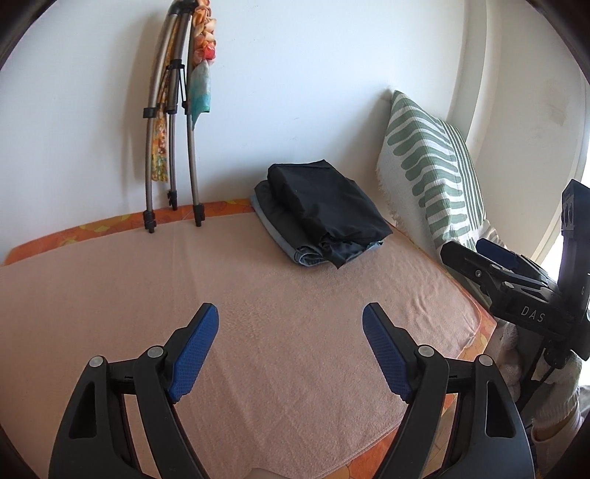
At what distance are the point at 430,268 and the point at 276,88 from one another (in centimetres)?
58.7

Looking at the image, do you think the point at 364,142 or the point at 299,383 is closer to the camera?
the point at 299,383

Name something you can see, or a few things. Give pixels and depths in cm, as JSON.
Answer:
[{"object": "folded black fabric pants", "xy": [324, 205], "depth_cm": 44.6}]

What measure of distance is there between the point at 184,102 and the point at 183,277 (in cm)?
31.1

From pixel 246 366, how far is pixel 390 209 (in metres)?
0.664

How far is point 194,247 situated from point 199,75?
0.321m

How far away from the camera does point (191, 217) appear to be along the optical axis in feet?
1.648

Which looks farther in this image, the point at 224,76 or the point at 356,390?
the point at 224,76

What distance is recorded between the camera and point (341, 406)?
229 millimetres

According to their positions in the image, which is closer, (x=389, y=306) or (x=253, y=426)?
(x=253, y=426)

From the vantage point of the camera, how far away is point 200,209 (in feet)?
1.492

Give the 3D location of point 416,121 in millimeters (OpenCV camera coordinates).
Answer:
(403, -404, 577)

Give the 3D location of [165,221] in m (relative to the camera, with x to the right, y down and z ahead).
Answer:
(-0.299, -0.058, 0.476)

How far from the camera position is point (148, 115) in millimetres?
293

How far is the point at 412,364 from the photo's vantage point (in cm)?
6.6

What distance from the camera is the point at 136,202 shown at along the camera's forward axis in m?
0.474

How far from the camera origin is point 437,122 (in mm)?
670

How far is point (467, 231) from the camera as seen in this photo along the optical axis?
2.204 ft
